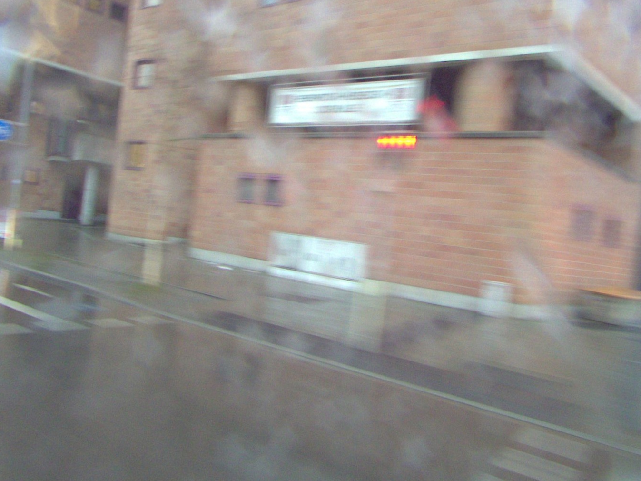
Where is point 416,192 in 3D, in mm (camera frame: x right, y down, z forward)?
(2695, -1303, 13024)

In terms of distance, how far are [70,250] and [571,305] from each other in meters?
16.5

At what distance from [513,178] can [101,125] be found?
25.8 meters

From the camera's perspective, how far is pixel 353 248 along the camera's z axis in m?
13.6

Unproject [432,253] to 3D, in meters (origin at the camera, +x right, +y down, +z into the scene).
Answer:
(3.07, 0.35, 12.66)

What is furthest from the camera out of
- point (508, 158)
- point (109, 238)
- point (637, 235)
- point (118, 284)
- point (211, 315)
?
point (109, 238)

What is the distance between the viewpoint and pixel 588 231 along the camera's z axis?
13.2 metres

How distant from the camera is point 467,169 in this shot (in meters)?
12.3

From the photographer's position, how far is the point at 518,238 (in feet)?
37.5

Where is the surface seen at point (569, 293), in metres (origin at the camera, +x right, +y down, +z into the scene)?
(6.99, 1.43, 12.75)

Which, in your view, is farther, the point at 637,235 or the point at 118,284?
the point at 637,235

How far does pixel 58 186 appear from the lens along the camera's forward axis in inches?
1191

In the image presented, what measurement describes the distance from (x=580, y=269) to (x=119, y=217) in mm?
17806

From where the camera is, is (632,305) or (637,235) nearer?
(632,305)

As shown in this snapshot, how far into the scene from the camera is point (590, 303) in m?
12.5

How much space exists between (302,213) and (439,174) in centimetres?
467

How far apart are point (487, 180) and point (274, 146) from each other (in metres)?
7.30

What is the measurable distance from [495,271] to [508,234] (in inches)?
37.7

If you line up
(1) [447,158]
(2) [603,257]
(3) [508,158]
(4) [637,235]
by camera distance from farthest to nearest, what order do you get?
(4) [637,235] > (2) [603,257] > (1) [447,158] > (3) [508,158]

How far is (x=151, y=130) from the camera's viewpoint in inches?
794

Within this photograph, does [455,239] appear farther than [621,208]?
No

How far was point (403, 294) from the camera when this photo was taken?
13.1 meters

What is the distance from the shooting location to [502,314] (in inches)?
449
